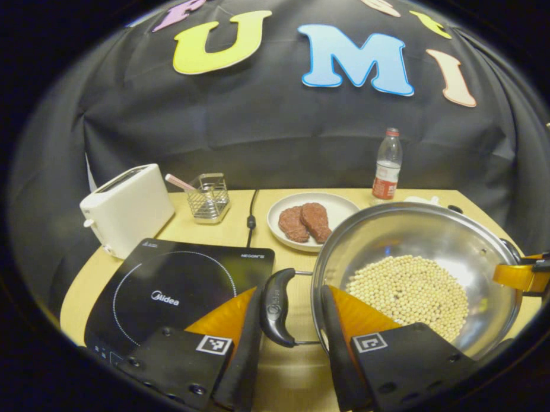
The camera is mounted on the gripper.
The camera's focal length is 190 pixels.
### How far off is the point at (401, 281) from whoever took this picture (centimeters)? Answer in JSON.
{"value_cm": 18.9}

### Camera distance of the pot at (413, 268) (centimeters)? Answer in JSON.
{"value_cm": 20.1}

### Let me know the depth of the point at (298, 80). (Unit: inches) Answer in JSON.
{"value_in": 16.7}

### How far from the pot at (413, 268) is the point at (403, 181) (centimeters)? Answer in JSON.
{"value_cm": 45.4}

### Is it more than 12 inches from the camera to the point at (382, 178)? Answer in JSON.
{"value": true}

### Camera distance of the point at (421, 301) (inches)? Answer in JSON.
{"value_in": 6.0}

